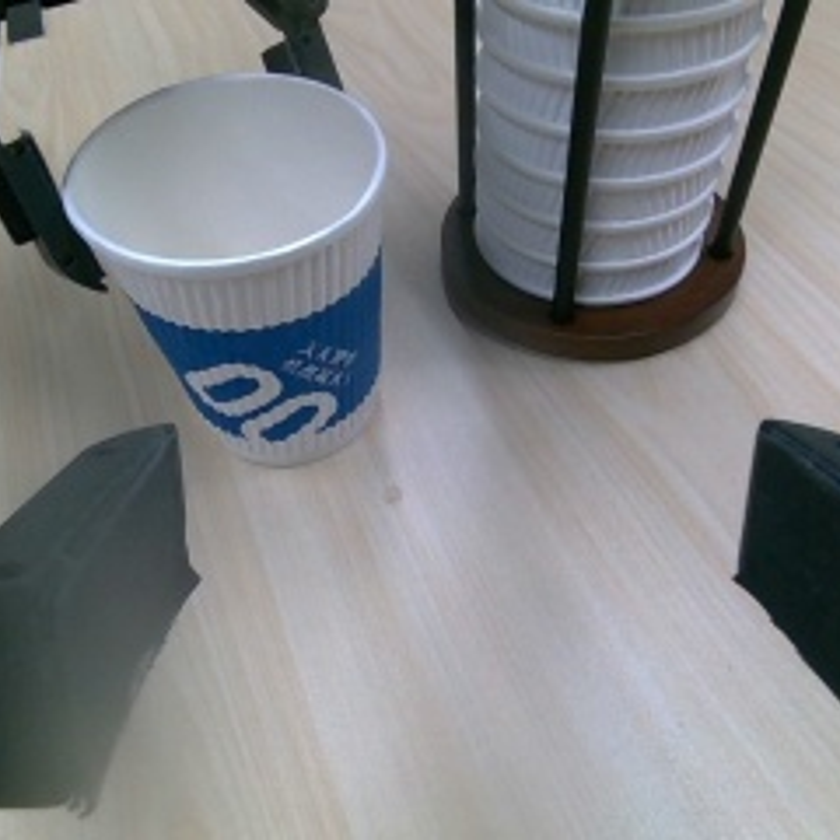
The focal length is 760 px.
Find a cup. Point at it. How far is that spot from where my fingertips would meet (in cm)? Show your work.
Where the fingertips would meet: pixel (457, 463), depth: about 11.2 cm
Cup: pixel (225, 173), depth: about 21.7 cm
Forward = object depth - fingertip depth = 21.7 - 11.2 = 10.5 cm
Right of the fingertips: about -5.8 cm
Down from the fingertips: about -7.7 cm
Distance = sqrt(forward^2 + right^2 + down^2) = sqrt(10.5^2 + (-5.8)^2 + (-7.7)^2) = 14.3 cm
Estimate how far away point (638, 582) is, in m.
0.205
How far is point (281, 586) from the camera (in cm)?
21.2
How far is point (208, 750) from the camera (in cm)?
18.8
